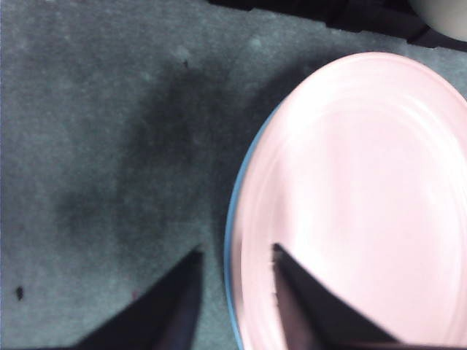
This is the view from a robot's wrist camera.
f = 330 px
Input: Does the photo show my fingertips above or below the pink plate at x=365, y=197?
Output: Below.
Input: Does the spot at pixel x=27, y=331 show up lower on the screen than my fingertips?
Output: Yes.
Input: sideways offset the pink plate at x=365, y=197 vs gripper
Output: 7.3 cm right.
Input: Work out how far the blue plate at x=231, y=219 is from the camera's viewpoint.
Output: 13.8 cm.
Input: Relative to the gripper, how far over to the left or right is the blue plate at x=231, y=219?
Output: 0.4 cm left.
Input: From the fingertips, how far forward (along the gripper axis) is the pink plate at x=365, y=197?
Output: 7.3 cm.
